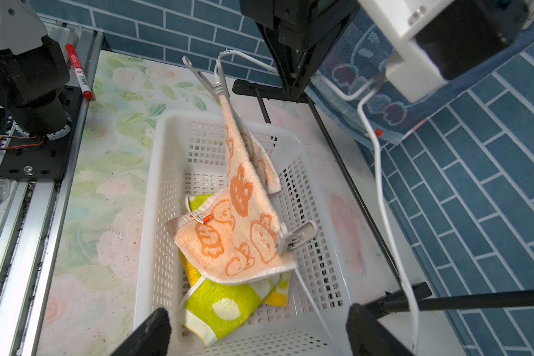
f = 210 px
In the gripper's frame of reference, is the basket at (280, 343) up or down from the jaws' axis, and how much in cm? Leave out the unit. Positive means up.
-20.1

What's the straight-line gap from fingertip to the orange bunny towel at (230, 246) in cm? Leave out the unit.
21.6

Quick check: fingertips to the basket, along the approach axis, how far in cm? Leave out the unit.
10.5

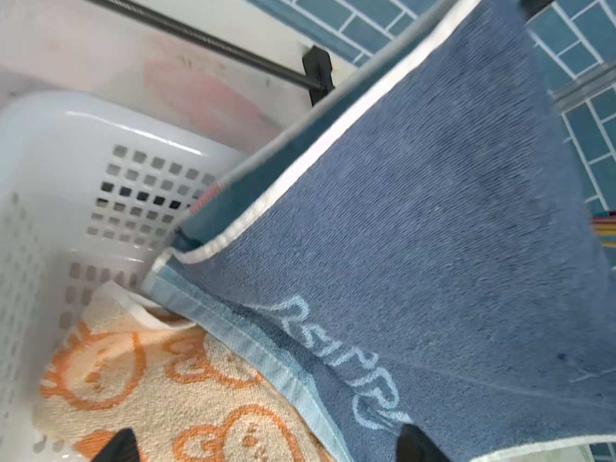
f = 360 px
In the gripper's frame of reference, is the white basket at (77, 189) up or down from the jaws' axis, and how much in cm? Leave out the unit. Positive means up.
1.5

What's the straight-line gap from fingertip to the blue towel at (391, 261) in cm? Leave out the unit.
9.2

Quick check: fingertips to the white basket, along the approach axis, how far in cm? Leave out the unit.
12.6

